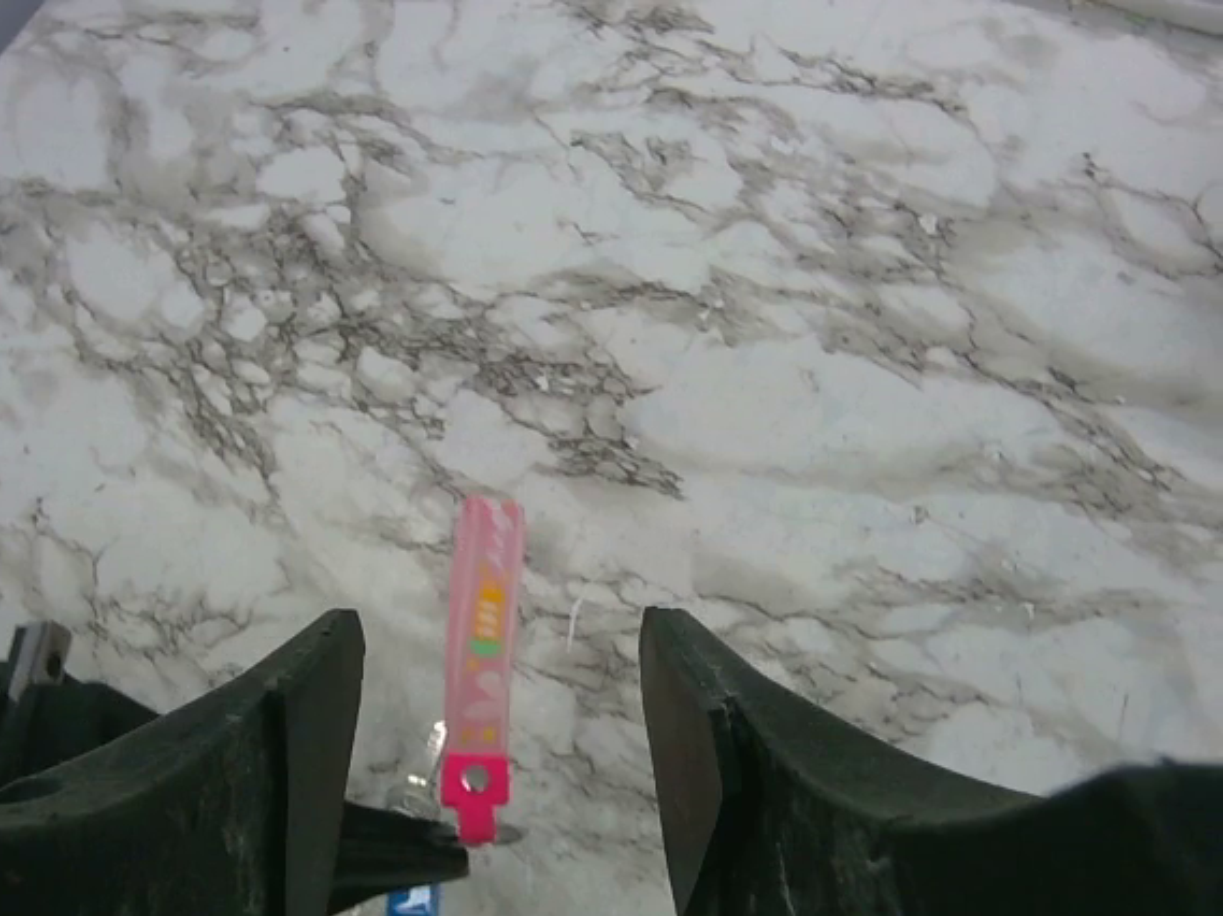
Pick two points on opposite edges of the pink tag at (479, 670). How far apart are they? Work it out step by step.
Real span ≈ 1.8 cm
Edges: (447, 669), (509, 672)
Apparent span = √((509 - 447)² + (672 - 669)²) = 62 px
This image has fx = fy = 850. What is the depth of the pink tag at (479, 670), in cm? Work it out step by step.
Depth = focal length · real span / apparent span = 850 · 1.8 / 62 = 24.7 cm
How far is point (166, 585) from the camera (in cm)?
42.2
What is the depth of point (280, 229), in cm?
47.9
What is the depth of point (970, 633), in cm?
35.3
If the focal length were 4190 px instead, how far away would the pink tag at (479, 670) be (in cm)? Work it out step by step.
Depth = focal length · real span / apparent span = 4190 · 1.8 / 62 = 121.6 cm
